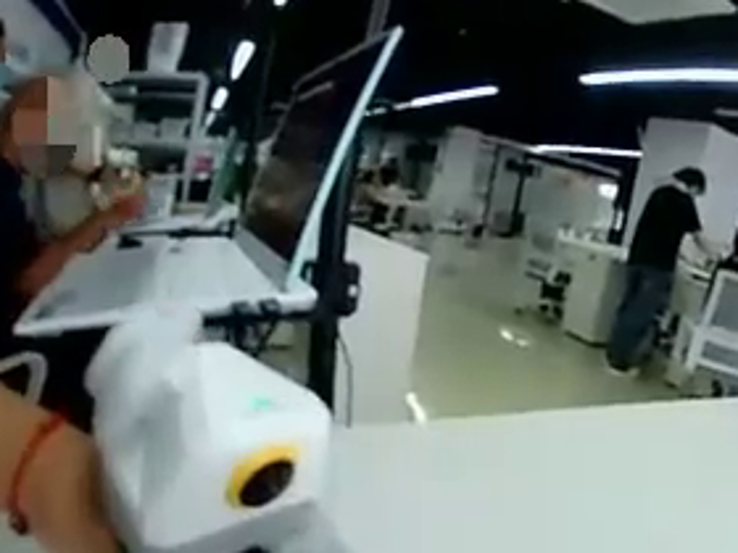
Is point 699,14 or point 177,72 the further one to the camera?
point 177,72

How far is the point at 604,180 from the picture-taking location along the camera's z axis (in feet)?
17.39

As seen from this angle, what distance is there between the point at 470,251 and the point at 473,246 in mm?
66

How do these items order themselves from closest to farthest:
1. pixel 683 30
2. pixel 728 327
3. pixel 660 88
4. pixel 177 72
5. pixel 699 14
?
pixel 728 327 < pixel 699 14 < pixel 683 30 < pixel 177 72 < pixel 660 88

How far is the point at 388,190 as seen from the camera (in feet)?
19.32

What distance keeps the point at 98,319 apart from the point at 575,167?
5.72m

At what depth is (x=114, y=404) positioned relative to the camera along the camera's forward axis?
15.9cm

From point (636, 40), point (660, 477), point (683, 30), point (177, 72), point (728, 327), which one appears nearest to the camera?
point (660, 477)

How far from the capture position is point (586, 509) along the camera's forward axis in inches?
16.85

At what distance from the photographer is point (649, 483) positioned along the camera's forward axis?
0.48m

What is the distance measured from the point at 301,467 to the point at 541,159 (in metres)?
5.82

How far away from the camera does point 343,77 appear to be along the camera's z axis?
53.5 cm

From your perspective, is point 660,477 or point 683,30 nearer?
point 660,477

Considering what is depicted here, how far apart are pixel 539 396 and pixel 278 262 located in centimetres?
255.1

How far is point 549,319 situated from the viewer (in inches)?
182.78

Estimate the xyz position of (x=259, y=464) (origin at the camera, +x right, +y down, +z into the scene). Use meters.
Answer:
(-0.035, 0.055, 0.160)

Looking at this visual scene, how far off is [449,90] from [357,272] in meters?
5.80

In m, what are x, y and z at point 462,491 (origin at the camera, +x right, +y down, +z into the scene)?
(0.079, 0.187, 0.453)

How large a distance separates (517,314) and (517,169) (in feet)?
5.98

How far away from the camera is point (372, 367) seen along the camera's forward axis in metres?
1.99

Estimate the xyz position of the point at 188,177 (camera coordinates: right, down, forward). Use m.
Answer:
(-1.586, -0.912, 4.618)

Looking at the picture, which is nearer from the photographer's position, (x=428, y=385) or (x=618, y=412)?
(x=618, y=412)

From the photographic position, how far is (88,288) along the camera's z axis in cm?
50.0
